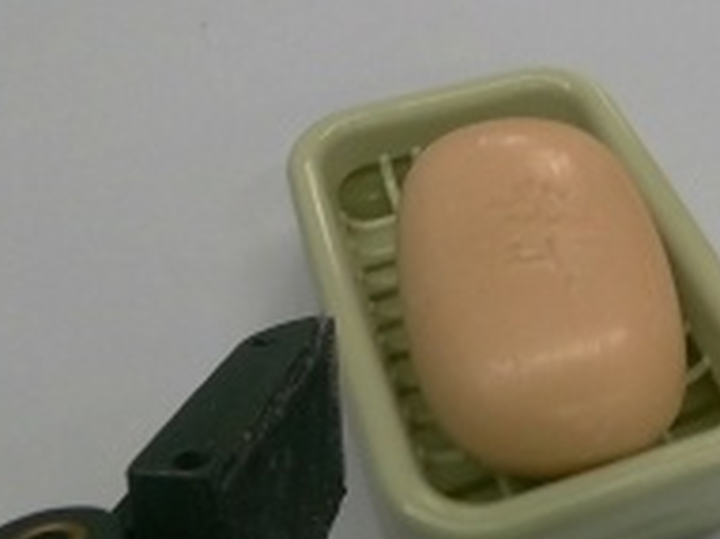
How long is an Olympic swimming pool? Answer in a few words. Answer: 50 metres
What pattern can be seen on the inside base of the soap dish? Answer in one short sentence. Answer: The base has a row of parallel ridges and slots.
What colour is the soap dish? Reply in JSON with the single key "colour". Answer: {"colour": "pale green"}
i need the depth for the pale green soap dish @ (556, 525) Answer: Approximately 5.6 inches.
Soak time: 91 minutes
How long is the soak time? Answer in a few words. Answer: 91 minutes
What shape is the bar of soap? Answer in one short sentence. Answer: The soap is a rounded oval.
dist the peach oval soap bar @ (540, 292) to the pale green soap dish @ (556, 525)? Answer: Approximately 1.8 inches.
